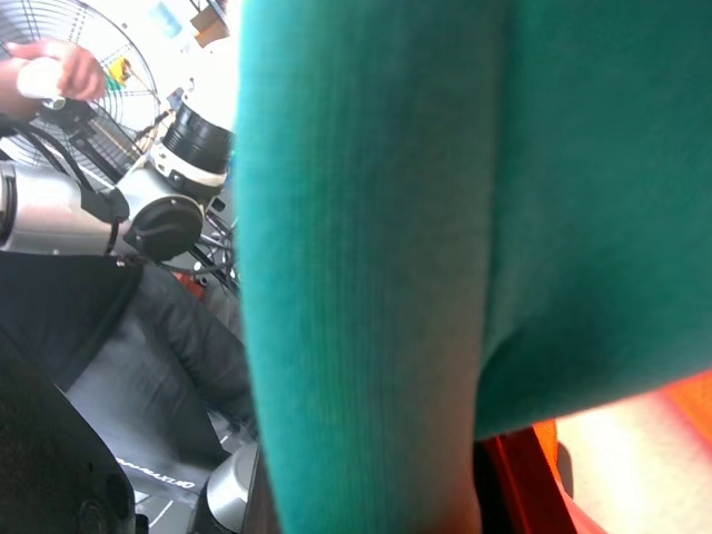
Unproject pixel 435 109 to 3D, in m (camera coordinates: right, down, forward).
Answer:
(0.010, -0.019, 0.053)

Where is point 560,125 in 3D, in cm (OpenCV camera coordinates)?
(2.8, -1.9, 5.9)

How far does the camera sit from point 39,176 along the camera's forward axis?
31.5 cm

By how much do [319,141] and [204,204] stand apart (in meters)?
0.34

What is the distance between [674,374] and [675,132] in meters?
0.04

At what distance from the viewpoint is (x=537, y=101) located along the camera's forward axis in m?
0.06

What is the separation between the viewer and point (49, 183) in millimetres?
317

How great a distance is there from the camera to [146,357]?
705 millimetres

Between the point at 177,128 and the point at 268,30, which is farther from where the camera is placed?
the point at 177,128

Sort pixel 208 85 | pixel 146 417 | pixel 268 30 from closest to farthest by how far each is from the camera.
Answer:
pixel 268 30
pixel 208 85
pixel 146 417

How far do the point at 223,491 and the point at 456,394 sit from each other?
1.254ft

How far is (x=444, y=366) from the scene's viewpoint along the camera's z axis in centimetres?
6.0

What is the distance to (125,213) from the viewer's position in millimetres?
346

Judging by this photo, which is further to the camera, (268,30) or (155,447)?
(155,447)

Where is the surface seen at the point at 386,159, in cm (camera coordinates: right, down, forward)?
(0.4, -1.3, 5.2)

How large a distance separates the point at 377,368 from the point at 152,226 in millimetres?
338

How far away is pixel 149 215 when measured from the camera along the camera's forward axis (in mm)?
345

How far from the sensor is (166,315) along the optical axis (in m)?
0.77

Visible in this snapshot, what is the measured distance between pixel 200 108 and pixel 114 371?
1.636ft

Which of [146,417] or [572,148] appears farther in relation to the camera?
[146,417]

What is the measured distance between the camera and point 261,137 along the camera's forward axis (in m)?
0.05

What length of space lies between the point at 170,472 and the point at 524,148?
800 millimetres

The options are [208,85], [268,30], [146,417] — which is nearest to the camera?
[268,30]
